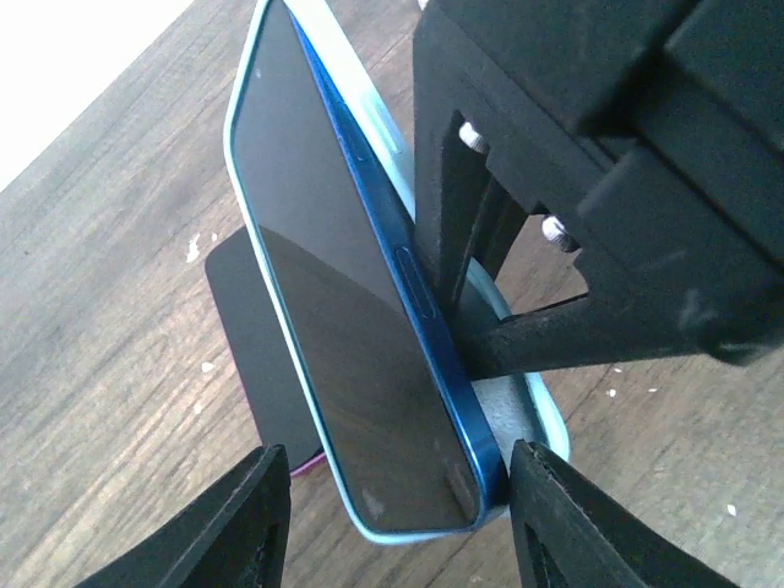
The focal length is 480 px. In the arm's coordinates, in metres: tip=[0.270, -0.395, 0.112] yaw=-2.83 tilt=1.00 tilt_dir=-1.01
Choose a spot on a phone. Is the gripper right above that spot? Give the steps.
Phone: pixel (412, 452)
Spot straight below the gripper: (429, 486)
Error right in the picture ≈ -0.005 m
Error up in the picture ≈ 0.008 m
Picture right, in the arm's axes = (cos(yaw), sin(yaw)) = (cos(-2.83), sin(-2.83)) = (-0.952, -0.307)
Picture up, in the arm's axes = (-sin(yaw), cos(yaw)) = (0.307, -0.952)
Move = error right · picture right + error up · picture up = -0.005 · (-0.952, -0.307) + 0.008 · (0.307, -0.952) = (0.007, -0.006) m
New position = tip + move = (0.270, -0.395) + (0.007, -0.006) = (0.277, -0.401) m
Distance to move = √(0.007² + (-0.006)²) = 0.009 m
Lined up (within 0.02 m)? 0.009 < 0.02, so yes
